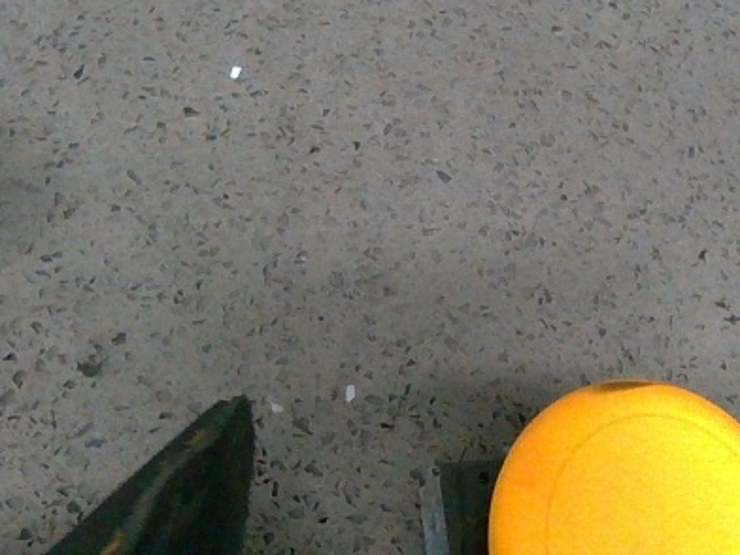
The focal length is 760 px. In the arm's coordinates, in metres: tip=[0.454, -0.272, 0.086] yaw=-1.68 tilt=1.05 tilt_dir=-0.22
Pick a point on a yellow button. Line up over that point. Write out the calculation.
Yellow button: at (648, 544)
Going straight down, the gripper lands at: (443, 474)
Offset right in the image ≈ 0.011 m
Offset up in the image ≈ -0.019 m
Image right, in the arm's axes = (cos(yaw), sin(yaw)) = (cos(-1.68), sin(-1.68)) = (-0.109, -0.994)
Image up, in the arm's axes = (-sin(yaw), cos(yaw)) = (0.994, -0.109)
Move = offset right × image right + offset up × image up = 0.011 × (-0.109, -0.994) + (-0.019) × (0.994, -0.109) = (-0.020, -0.009) m
Goal = tip + move = (0.454, -0.272) + (-0.020, -0.009) = (0.434, -0.281) m
Distance to move = √((-0.020)² + (-0.009)²) = 0.022 m
Already lined up (within 0.02 m)? 0.022 ≥ 0.02, so no
